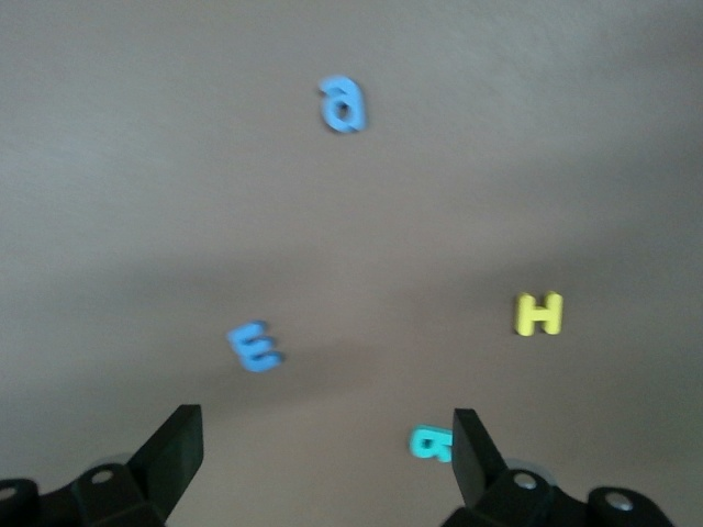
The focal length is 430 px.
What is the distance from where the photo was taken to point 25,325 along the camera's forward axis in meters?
0.313

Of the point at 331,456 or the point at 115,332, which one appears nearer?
the point at 115,332

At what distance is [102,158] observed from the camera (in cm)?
28.3

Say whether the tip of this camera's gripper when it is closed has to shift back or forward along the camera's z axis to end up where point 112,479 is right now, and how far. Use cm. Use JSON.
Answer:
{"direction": "back", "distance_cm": 6.1}

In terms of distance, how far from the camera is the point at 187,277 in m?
0.305

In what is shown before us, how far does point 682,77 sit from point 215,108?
12.08 inches

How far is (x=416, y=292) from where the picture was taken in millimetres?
311

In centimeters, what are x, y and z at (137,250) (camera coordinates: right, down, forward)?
(-15.4, -1.2, 30.0)

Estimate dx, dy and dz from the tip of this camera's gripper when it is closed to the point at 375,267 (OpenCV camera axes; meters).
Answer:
(0.025, -0.063, 0.141)

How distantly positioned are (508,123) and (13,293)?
36.9cm

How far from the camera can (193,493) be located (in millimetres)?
353

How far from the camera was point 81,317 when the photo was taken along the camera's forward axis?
31.2 centimetres

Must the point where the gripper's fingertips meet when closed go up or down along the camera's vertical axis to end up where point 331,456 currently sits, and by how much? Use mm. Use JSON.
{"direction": "down", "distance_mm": 91}

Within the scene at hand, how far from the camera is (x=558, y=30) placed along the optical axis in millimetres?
269

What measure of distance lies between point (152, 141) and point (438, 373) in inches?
10.37

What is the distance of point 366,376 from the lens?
0.327m

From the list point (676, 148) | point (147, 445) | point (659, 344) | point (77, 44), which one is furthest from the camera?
point (659, 344)

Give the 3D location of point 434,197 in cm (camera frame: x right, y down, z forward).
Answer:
(5.5, -4.9, 29.4)

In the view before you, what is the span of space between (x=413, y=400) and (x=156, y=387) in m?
0.200

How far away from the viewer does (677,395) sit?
336 millimetres

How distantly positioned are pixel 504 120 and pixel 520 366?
18.2cm

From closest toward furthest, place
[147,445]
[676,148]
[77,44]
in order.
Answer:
[147,445] → [77,44] → [676,148]

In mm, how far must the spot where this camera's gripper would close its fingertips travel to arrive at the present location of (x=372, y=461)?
208

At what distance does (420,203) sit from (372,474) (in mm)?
225

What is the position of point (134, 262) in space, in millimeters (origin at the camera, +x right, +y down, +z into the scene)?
(-157, -4, 302)

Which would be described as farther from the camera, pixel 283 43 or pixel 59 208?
pixel 59 208

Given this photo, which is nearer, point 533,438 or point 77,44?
point 77,44
